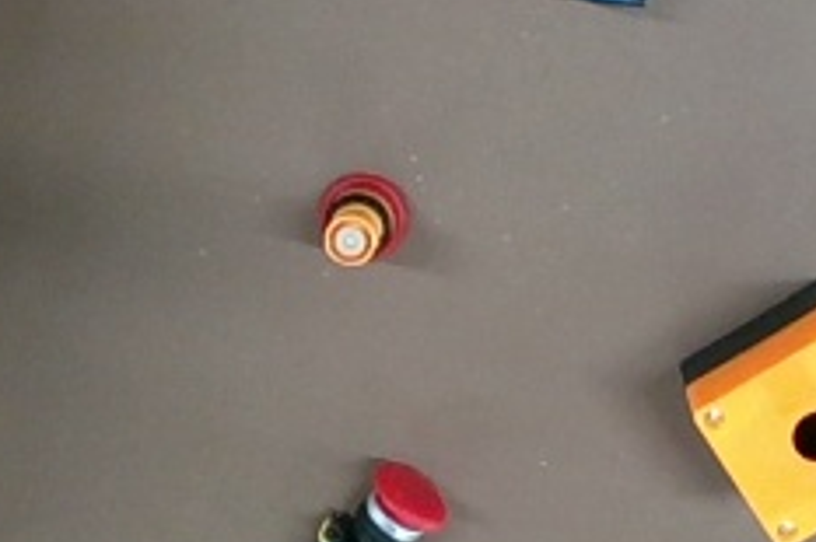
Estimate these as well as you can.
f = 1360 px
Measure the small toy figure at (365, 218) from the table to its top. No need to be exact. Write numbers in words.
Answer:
Four centimetres
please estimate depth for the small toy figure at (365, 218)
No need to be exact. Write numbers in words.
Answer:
Fifty-six centimetres
